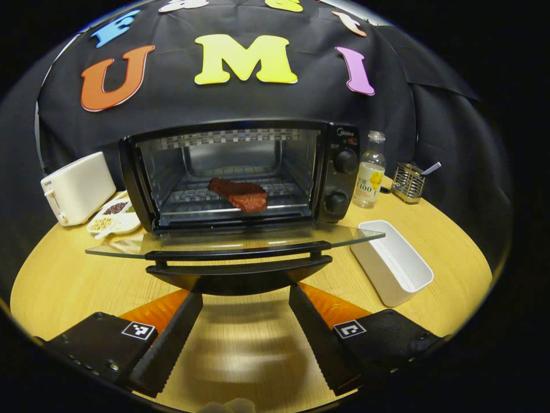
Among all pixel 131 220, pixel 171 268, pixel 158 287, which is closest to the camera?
pixel 171 268

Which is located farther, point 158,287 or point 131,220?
point 131,220

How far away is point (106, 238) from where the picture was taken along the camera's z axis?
0.237 metres

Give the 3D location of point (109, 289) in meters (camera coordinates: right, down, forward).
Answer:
(-0.224, 0.134, 0.148)

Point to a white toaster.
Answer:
(77, 186)

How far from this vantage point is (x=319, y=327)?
0.251 ft

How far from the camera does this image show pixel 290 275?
0.341ft

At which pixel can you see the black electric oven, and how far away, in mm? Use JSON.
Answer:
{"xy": [336, 171], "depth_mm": 244}

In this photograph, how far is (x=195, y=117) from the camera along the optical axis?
0.448 m

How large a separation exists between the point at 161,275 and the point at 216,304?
113 mm

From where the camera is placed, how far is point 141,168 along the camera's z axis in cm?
20.0

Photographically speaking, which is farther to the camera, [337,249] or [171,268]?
[337,249]

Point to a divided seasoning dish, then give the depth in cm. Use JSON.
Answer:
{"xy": [112, 215], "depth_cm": 28.1}

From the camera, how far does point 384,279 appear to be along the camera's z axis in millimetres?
181

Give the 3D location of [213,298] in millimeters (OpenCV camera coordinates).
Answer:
(-67, 122, 179)

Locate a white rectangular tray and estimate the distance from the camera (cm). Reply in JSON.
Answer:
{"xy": [393, 261], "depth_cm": 23.0}

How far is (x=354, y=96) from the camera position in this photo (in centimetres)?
53.3

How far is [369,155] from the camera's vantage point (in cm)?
33.0

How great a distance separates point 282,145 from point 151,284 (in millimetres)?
388

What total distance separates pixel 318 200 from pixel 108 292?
34.9cm

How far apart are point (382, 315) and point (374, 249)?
151 millimetres

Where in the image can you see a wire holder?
(408, 180)

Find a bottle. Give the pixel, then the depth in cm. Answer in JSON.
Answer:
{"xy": [370, 168], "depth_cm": 33.1}
